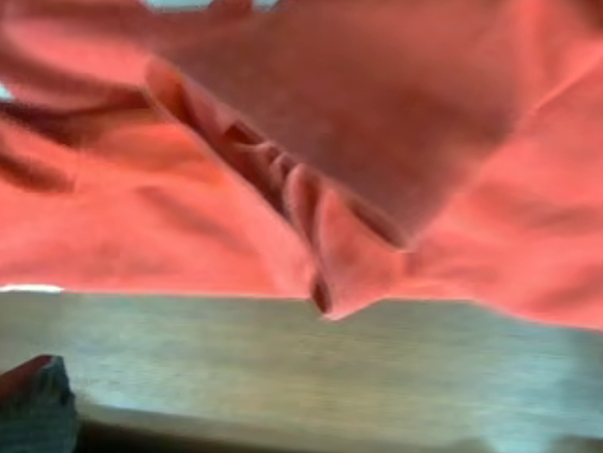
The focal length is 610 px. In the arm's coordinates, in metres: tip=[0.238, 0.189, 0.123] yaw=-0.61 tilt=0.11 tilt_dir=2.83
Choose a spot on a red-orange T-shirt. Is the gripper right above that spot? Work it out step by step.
Red-orange T-shirt: at (341, 70)
Going straight down, the gripper lands at: (385, 177)
Gap right in the image ≈ -0.013 m
Gap up in the image ≈ 0.024 m
Image right, in the arm's axes = (cos(yaw), sin(yaw)) = (cos(-0.61), sin(-0.61)) = (0.820, -0.573)
Image up, in the arm's axes = (-sin(yaw), cos(yaw)) = (0.573, 0.820)
Move = gap right · image right + gap up · image up = -0.013 · (0.820, -0.573) + 0.024 · (0.573, 0.820) = (0.003, 0.027) m
Goal = tip + move = (0.238, 0.189) + (0.003, 0.027) = (0.241, 0.216) m
Distance to move = √(0.003² + 0.027²) = 0.027 m
Lined up (within 0.02 m)? 0.027 ≥ 0.02, so no
